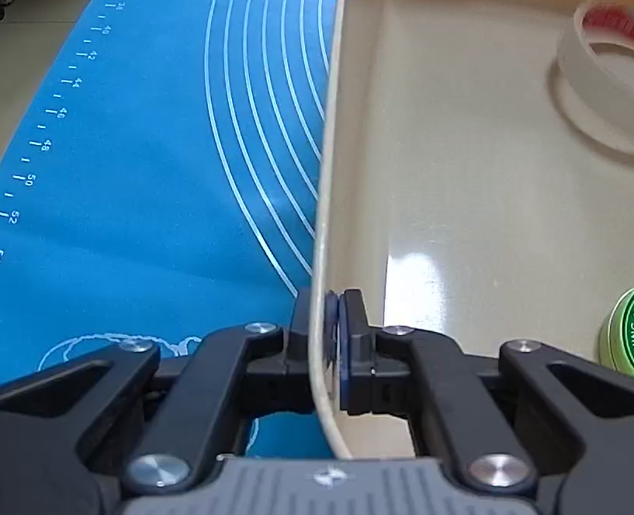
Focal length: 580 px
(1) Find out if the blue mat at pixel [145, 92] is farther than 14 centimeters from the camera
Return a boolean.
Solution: true
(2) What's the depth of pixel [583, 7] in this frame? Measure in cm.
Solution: About 25.5 centimeters from the camera.
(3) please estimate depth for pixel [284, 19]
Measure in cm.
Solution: Pixel [284, 19] sits about 28.3 centimeters away.
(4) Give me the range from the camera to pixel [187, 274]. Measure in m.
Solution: Roughly 0.220 meters from the viewpoint.
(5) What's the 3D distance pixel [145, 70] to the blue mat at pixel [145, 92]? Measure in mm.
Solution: About 15 millimeters.
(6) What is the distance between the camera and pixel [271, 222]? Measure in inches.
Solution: Looks like 9.1 inches.
